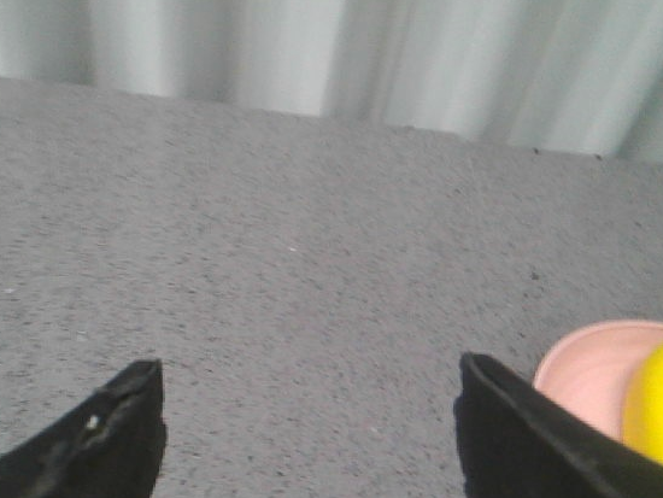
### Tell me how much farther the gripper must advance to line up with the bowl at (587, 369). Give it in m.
around 0.213 metres

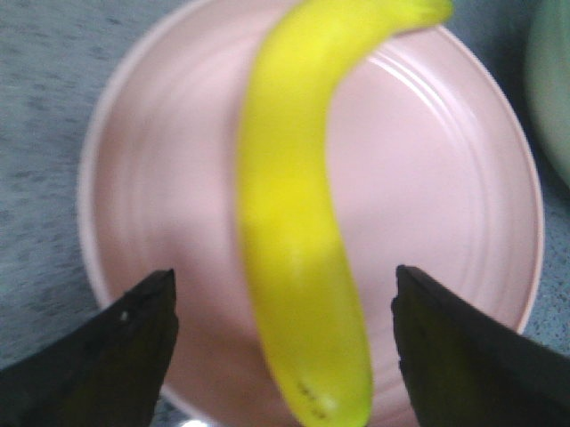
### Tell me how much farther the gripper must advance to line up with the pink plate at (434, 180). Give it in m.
around 0.107 metres

